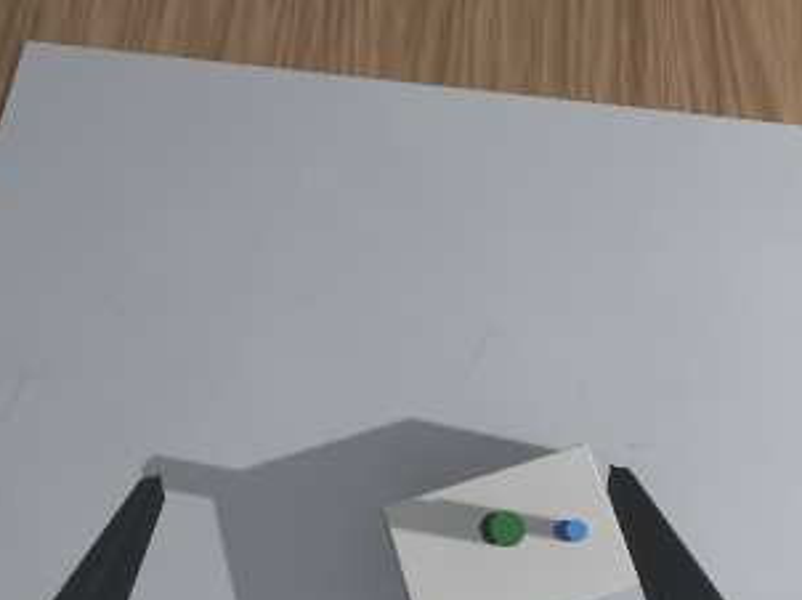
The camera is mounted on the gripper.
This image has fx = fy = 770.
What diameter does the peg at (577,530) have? 0.6 centimeters.
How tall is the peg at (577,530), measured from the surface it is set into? 1.8 centimeters.
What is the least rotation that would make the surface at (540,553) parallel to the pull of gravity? 90°.
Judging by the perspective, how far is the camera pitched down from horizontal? 73°.
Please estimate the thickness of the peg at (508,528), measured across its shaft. 1.0 centimeters.
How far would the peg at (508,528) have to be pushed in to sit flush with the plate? 2.3 centimeters.
